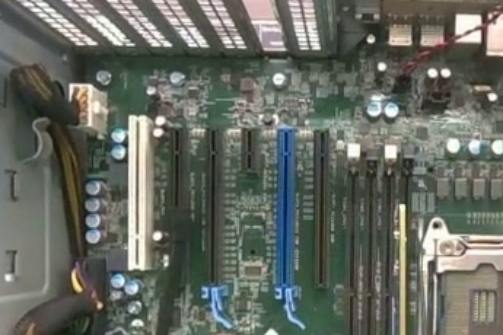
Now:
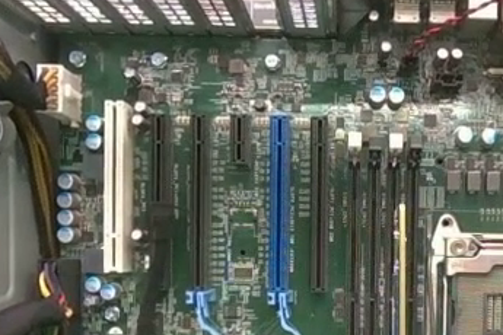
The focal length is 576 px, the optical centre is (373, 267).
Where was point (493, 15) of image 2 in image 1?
[477, 39]
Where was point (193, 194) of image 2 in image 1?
[207, 199]
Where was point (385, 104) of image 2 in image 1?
[381, 118]
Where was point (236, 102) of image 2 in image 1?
[247, 116]
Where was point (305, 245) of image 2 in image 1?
[309, 245]
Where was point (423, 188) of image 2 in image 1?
[415, 194]
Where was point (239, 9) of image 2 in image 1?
[250, 34]
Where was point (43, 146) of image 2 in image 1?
[73, 156]
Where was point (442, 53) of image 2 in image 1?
[432, 72]
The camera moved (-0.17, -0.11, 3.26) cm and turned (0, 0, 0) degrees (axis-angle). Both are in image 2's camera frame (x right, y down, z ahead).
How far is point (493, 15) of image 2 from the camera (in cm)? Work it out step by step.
Match in image 1: (477, 39)
Lens distortion: small
Without the rotation = (477, 39) rotated by (0, 0, 0) degrees = (477, 39)
Shift in y = 39 - 15 = 24 px
Pixels from centre = 39 - 267 = -228 px
Depth = (focal length * move down - pixels from centre * move ahead) / shift = (576 * (-0.11) - (-228) * 3.26) / 24 = (-63.36 - (-743.28)) / 24 = 679.92 / 24 = 28.3 cm
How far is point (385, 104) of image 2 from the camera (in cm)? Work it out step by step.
Match in image 1: (381, 118)
Lens distortion: small
Without the rotation = (381, 118) rotated by (0, 0, 0) degrees = (381, 118)
Shift in y = 118 - 104 = 14 px
Pixels from centre = 118 - 267 = -149 px
Depth = (focal length * move down - pixels from centre * move ahead) / shift = (576 * (-0.11) - (-149) * 3.26) / 14 = (-63.36 - (-485.74)) / 14 = 422.38 / 14 = 30.2 cm
